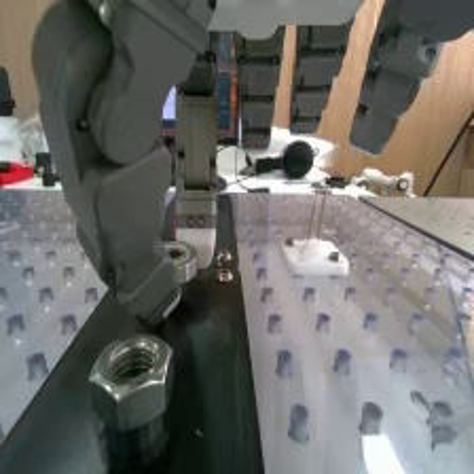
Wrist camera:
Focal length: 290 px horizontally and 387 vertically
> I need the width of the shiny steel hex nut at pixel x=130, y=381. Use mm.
19mm
